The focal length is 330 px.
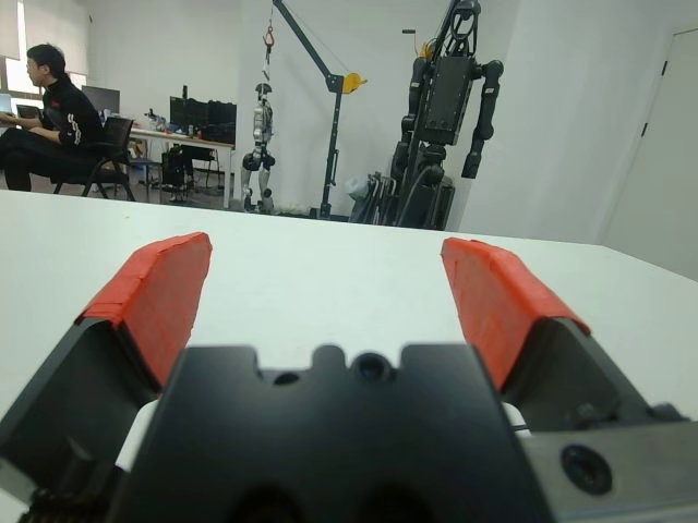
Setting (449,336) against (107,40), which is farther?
(107,40)

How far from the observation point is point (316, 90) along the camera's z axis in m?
2.638

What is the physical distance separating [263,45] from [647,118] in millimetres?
2724

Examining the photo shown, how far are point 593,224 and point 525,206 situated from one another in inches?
22.62

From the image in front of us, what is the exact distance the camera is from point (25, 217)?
1.354 feet

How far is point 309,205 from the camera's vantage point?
3031mm

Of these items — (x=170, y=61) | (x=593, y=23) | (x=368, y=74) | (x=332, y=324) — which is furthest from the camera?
(x=170, y=61)

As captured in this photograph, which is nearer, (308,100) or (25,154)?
(25,154)

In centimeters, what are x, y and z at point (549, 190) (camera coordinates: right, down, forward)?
(153.1, -58.2, 226.7)

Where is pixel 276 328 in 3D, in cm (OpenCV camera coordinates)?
(-4.3, 4.5, 27.1)

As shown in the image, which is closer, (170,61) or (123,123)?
(123,123)

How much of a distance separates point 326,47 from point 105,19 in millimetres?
2354

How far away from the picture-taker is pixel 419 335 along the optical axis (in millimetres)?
300

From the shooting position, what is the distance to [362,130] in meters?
2.738

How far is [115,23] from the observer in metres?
3.116

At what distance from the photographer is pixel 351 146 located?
2790 millimetres

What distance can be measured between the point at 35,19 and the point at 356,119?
3.292 meters

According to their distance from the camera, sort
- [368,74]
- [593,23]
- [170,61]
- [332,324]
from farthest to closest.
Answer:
1. [170,61]
2. [368,74]
3. [593,23]
4. [332,324]

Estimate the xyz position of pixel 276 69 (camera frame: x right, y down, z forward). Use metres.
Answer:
(-0.405, -1.604, 2.565)

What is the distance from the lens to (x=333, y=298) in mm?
343

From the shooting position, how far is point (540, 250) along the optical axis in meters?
0.671

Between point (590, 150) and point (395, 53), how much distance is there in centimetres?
155.3

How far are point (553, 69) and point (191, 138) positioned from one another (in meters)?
2.748
